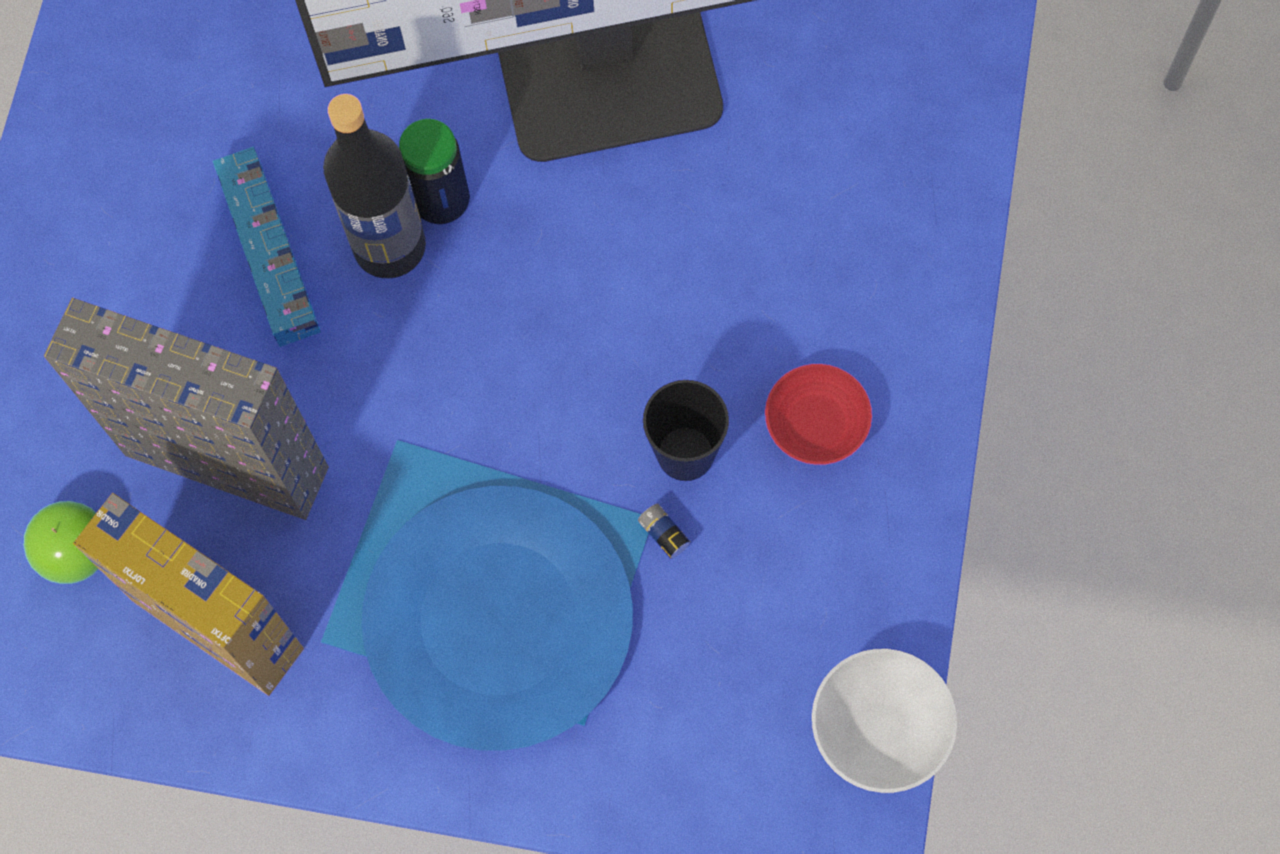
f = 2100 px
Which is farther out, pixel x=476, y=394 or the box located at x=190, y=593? Pixel x=476, y=394.
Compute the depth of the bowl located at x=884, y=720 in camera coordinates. 199 cm.
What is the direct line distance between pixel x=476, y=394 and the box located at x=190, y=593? 40 cm.
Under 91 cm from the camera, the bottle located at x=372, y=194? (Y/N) N.
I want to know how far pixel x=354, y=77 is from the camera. 210 cm.
